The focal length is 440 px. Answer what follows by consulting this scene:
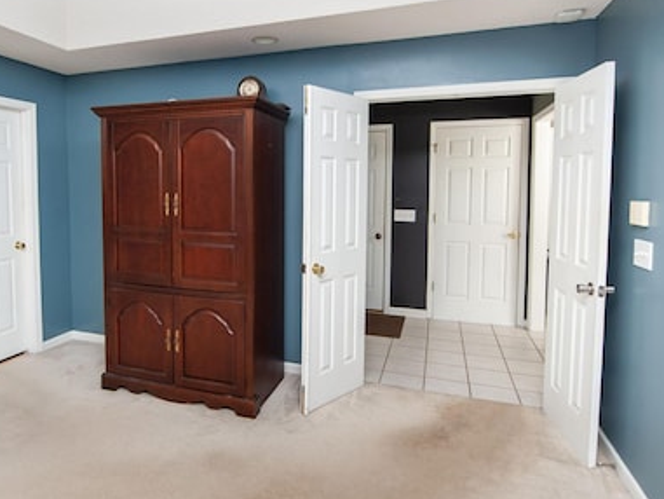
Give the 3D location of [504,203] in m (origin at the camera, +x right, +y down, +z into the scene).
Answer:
(1.67, -0.50, 4.71)

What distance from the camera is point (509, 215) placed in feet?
15.4

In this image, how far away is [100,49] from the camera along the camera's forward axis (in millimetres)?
2927

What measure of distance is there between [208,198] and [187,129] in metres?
0.45

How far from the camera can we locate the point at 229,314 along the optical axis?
2803 millimetres

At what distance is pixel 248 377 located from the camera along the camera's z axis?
9.24 feet

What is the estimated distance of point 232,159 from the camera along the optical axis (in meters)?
2.63

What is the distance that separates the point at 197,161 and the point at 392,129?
2.69 m

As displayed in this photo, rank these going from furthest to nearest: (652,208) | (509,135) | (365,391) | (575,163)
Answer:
(509,135)
(365,391)
(575,163)
(652,208)

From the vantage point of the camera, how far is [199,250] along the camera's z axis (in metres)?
2.78

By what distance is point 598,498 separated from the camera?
233cm

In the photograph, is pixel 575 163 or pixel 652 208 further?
pixel 575 163

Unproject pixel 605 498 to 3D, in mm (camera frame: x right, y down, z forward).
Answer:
(1202, 1103, 2338)

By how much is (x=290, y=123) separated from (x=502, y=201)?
251cm

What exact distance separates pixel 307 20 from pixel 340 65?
2.05 feet

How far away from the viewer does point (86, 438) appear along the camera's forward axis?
8.01 ft

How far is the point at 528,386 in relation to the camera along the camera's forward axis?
11.4ft

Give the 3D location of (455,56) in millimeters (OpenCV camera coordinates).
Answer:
(800, -1304, 2992)

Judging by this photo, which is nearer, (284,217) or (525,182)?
(284,217)

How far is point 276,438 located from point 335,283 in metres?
0.98

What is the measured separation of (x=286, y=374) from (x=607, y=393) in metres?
2.00

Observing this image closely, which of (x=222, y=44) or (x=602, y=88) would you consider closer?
(x=602, y=88)

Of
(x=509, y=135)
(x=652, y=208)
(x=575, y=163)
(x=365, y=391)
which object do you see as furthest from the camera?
(x=509, y=135)
